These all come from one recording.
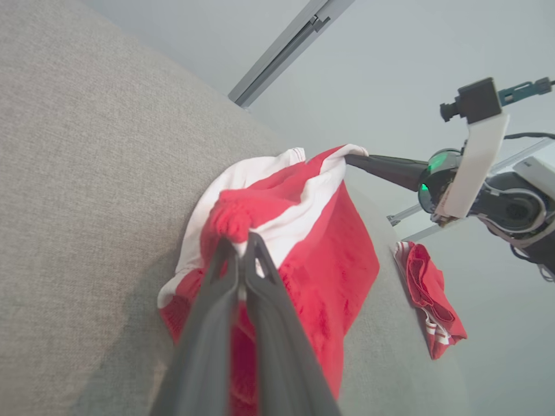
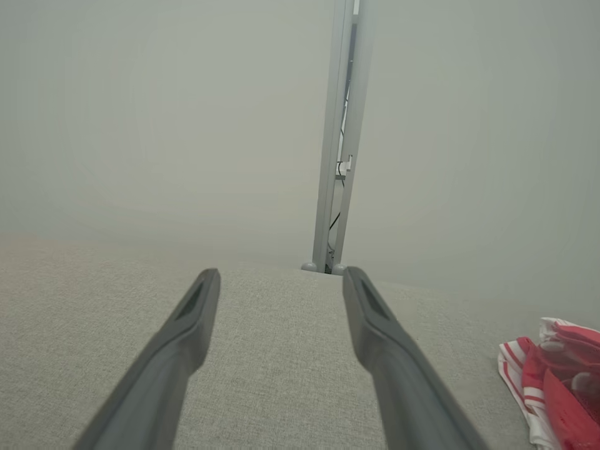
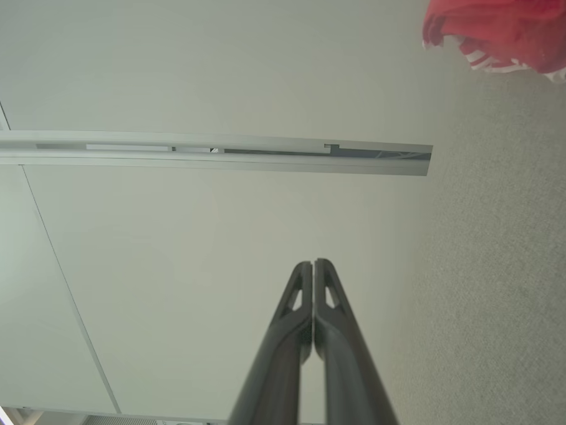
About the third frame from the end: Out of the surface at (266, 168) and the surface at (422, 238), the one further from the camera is the surface at (422, 238).
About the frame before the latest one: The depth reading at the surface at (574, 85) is 57.5 cm.
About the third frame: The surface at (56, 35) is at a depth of 52.5 cm.
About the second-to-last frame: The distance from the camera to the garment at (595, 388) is 20.6 cm.
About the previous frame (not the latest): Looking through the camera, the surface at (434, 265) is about 71.7 cm away.
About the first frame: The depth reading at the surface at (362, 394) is 24.7 cm.
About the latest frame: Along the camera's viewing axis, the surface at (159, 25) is 49.7 cm out.
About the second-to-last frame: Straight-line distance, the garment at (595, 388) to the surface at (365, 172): 52.6 cm.
